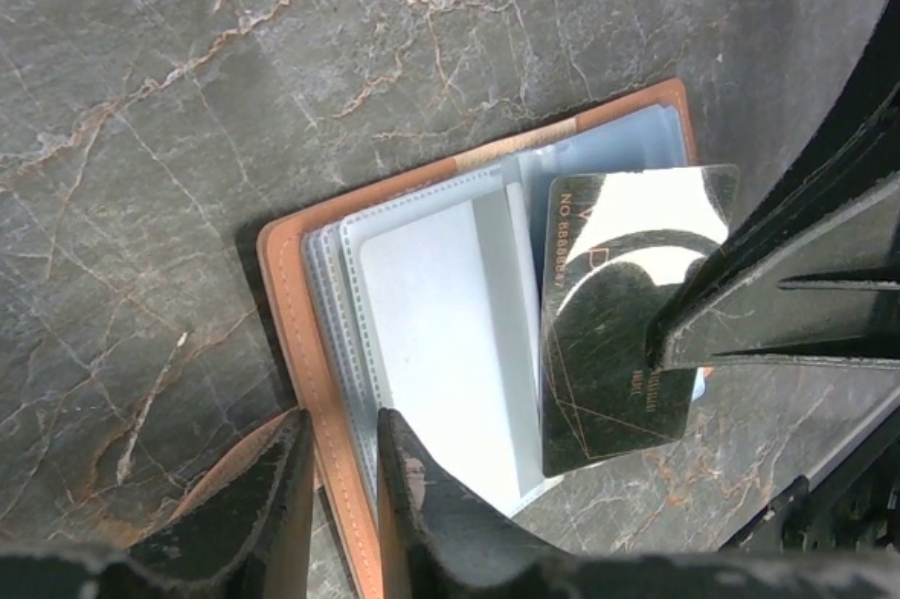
How far is the black VIP credit card at pixel (635, 220) in front of your fingers, counting only the gripper's forward direction? Use a full sentence.
Counting only the direction the gripper points, the black VIP credit card at pixel (635, 220) is ahead of the jaw tips by 2.1 inches.
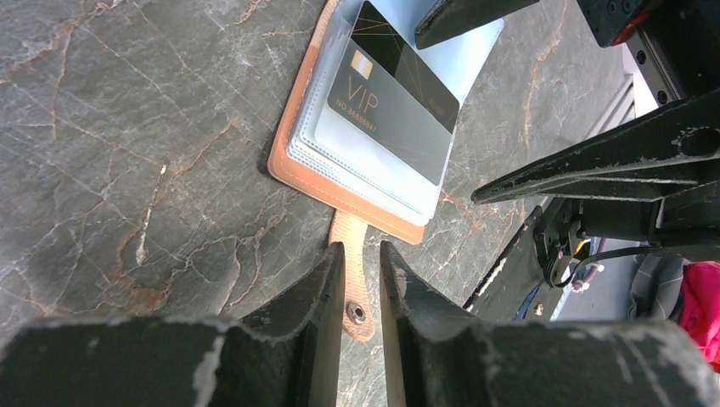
How far is the black VIP credit card at pixel (388, 97) in front of your fingers, counting only the gripper's forward direction? Use a full sentence.
Counting only the direction the gripper points, the black VIP credit card at pixel (388, 97) is ahead of the jaw tips by 2.7 inches.
